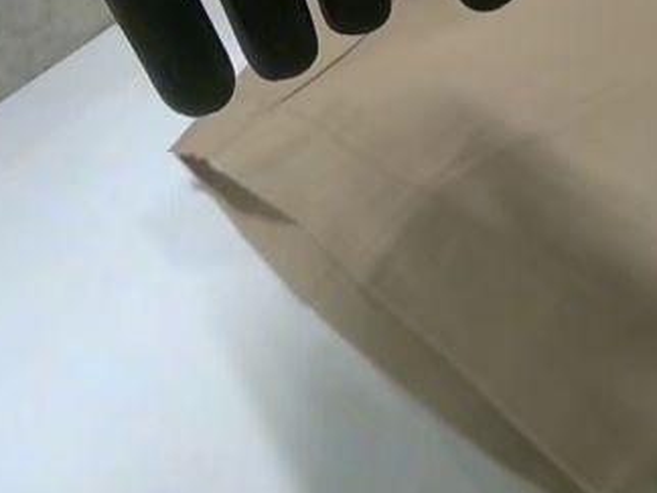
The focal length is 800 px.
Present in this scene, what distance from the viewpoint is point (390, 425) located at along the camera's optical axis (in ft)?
0.964

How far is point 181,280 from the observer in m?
0.386

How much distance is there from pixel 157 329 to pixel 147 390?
0.100 feet

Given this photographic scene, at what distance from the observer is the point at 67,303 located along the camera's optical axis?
16.01 inches

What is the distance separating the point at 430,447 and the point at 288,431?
57 millimetres

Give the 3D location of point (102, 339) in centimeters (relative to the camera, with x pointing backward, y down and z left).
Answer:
(-38.1, 4.1, 10.0)

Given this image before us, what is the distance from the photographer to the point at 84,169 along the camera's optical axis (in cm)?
47.9

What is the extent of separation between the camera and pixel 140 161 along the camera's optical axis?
1.514 ft

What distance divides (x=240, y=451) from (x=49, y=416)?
0.099 meters

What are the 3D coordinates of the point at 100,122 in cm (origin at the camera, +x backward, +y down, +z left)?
(-51.4, -7.8, 14.0)

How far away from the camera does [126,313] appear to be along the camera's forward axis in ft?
1.266

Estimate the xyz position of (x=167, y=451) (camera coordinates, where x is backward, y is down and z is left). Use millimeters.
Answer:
(-327, 78, 60)

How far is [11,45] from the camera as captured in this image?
0.649 metres

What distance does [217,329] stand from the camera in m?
0.356

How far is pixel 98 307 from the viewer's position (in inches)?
15.61
